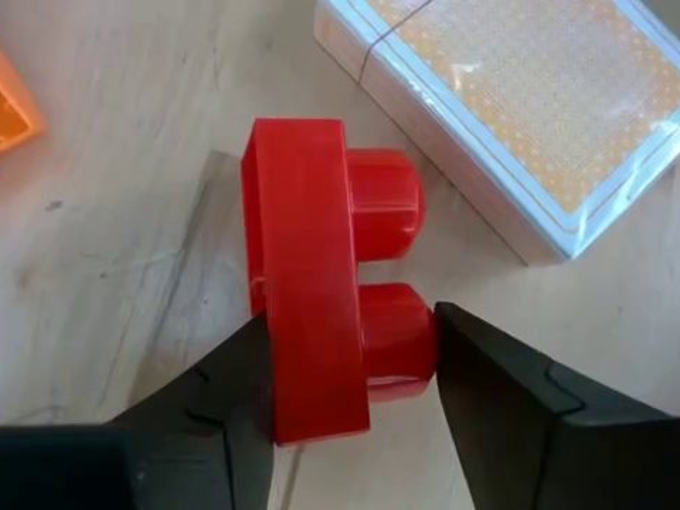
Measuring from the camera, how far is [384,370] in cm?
9.2

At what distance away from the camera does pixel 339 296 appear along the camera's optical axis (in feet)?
0.30

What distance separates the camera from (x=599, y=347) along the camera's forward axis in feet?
0.42

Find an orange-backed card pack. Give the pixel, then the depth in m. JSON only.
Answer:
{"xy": [537, 98], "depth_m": 0.114}

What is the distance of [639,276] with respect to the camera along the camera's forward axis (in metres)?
0.13

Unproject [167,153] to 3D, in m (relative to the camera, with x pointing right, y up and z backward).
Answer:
(-0.046, 0.027, -0.120)

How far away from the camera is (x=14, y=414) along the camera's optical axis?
0.353ft

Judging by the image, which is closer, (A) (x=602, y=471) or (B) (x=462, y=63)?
(A) (x=602, y=471)

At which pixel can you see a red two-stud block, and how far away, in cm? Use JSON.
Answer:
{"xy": [323, 284], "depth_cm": 9.0}

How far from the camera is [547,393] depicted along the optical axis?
0.07 meters

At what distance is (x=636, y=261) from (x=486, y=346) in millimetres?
78

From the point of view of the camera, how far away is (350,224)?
0.09 meters

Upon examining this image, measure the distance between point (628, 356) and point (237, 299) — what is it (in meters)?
0.11

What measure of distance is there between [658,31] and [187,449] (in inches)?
5.65

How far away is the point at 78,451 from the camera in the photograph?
0.108ft

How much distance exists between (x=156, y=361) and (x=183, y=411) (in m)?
0.06

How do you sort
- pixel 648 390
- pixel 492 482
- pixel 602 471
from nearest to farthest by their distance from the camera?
pixel 602 471, pixel 492 482, pixel 648 390

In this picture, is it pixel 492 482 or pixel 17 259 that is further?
pixel 17 259

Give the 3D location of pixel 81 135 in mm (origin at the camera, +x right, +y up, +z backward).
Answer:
(-68, 31, -118)
